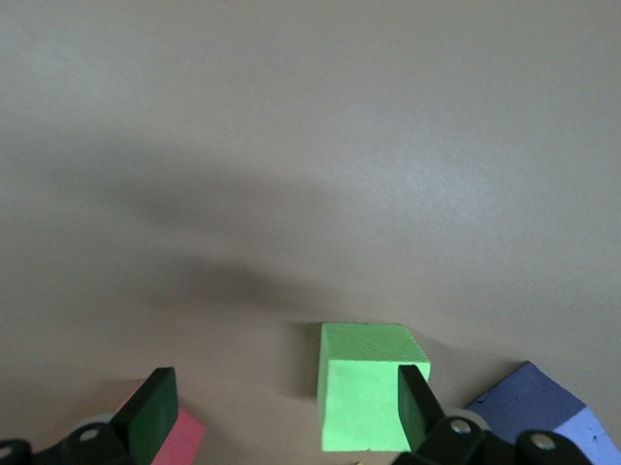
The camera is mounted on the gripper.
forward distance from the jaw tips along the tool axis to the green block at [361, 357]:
5.7 cm
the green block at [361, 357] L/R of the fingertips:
right
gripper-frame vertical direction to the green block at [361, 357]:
down
